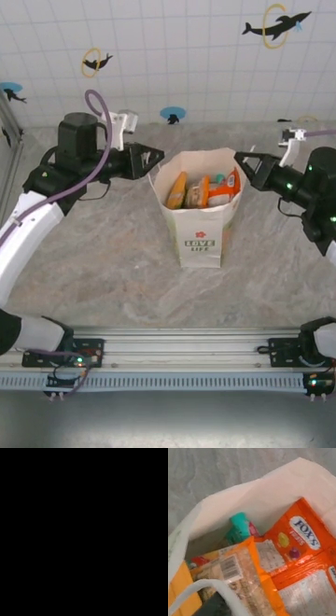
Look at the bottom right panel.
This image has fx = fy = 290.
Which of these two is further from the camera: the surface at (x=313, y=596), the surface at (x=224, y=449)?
surface at (x=224, y=449)
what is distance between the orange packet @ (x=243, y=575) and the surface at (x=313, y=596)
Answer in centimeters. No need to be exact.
7
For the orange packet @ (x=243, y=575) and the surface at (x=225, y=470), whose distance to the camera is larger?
surface at (x=225, y=470)
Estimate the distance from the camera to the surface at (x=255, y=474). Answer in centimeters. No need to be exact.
60
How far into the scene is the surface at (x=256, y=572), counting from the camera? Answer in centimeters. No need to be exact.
27
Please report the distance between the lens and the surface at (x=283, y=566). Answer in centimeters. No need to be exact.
29
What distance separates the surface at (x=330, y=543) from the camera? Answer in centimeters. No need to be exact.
30
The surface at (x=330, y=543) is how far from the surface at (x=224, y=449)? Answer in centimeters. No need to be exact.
37
